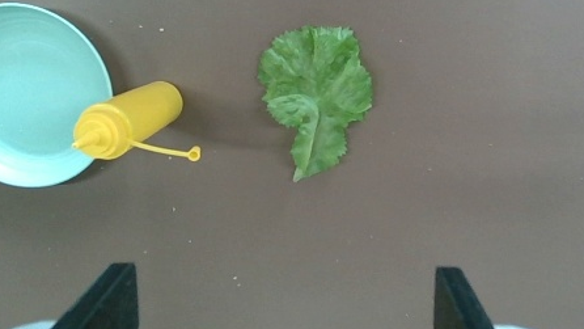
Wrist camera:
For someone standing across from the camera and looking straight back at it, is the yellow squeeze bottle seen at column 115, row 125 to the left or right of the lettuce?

right

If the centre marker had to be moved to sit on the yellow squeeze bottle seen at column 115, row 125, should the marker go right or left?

left

